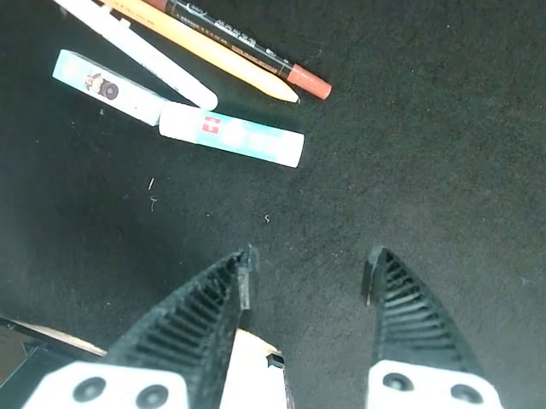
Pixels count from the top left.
**Question:** How far back from the lens is the spot at pixel (330,66)?
(1) 14.6 cm
(2) 23.3 cm
**Answer:** 2

**Question:** Can you see whether the stationery at (162,66) or the spot at pixel (332,207) is farther from the camera?
(1) the spot at pixel (332,207)
(2) the stationery at (162,66)
**Answer:** 1

**Question:** Report the depth value at the spot at pixel (262,156).
(1) 16.1 cm
(2) 32.4 cm
(3) 11.4 cm
(4) 22.9 cm
**Answer:** 4

**Question:** What is the distance between the camera and the spot at pixel (212,101)?
(1) 37.3 cm
(2) 22.7 cm
**Answer:** 2

**Question:** Estimate how far the stationery at (162,66) lies from the spot at pixel (330,66) in the physical scene.
(1) 9.9 cm
(2) 5.7 cm
**Answer:** 1

**Question:** Quick check: how far is the spot at pixel (262,156) from the spot at pixel (205,233)?
(1) 6.7 cm
(2) 10.9 cm
**Answer:** 1

**Question:** What's the z-distance of the spot at pixel (336,67) from the camera?
(1) 5.1 cm
(2) 50.0 cm
(3) 10.9 cm
(4) 23.3 cm
**Answer:** 4

